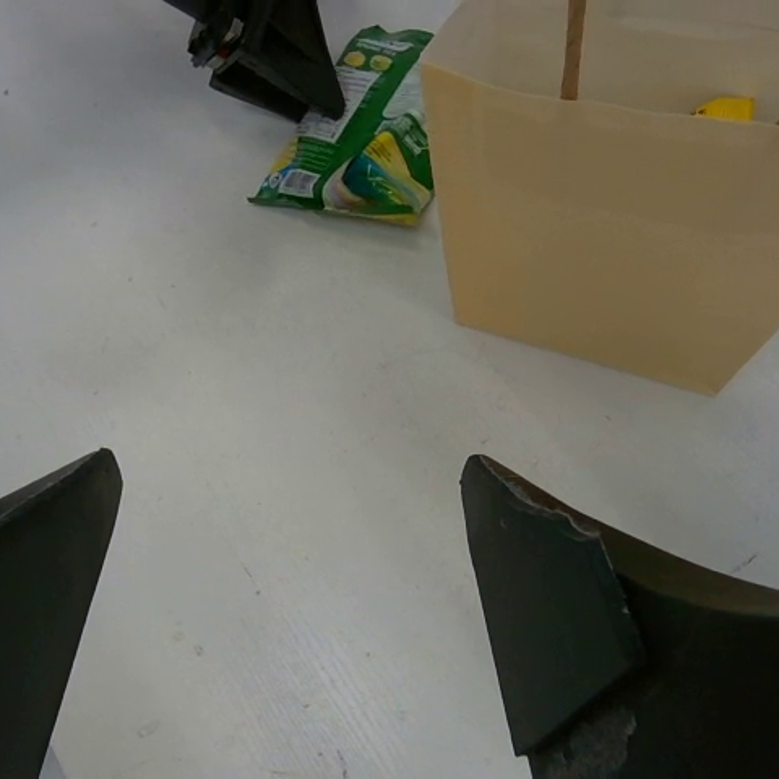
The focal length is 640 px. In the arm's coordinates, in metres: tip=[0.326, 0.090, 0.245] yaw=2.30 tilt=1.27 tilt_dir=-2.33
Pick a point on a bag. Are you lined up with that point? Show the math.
Bag: at (632, 234)
Spot straight below the gripper: (400, 575)
Error right in the picture ≈ 0.109 m
Error up in the picture ≈ 0.110 m
Picture right, in the arm's axes = (cos(yaw), sin(yaw)) = (cos(2.30), sin(2.30)) = (-0.666, 0.746)
Picture up, in the arm's axes = (-sin(yaw), cos(yaw)) = (-0.746, -0.666)
Move = error right · picture right + error up · picture up = 0.109 · (-0.666, 0.746) + 0.110 · (-0.746, -0.666) = (-0.155, 0.008) m
New position = tip + move = (0.326, 0.090) + (-0.155, 0.008) = (0.171, 0.098) m
Length of the move = √((-0.155)² + 0.008²) = 0.155 m
Lined up (within 0.02 m)? 0.155 ≥ 0.02, so no
